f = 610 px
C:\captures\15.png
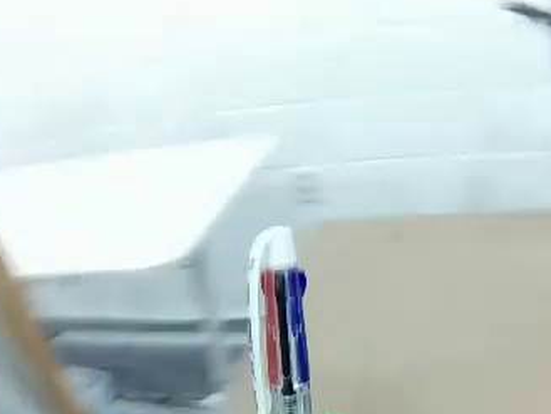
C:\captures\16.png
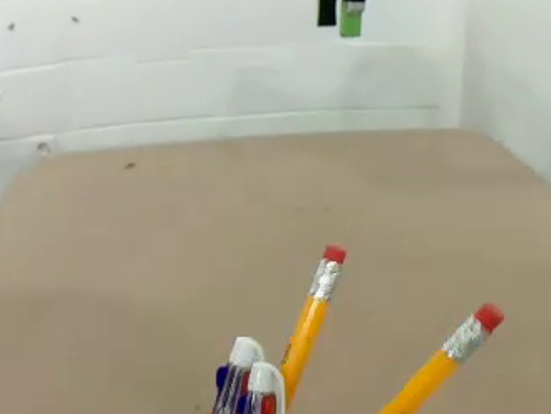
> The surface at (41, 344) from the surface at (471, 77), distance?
It comes to 1.53 m.
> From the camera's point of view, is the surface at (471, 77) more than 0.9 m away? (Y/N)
Y
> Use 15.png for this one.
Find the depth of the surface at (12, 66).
I'd estimate 1.94 m.
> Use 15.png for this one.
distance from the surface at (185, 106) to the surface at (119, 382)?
About 1.03 m.
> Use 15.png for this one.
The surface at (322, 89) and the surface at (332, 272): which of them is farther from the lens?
The surface at (322, 89) sits farther back.
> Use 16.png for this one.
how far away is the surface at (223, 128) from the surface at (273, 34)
approx 0.30 m
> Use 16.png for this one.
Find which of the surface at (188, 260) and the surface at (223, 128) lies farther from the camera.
the surface at (223, 128)
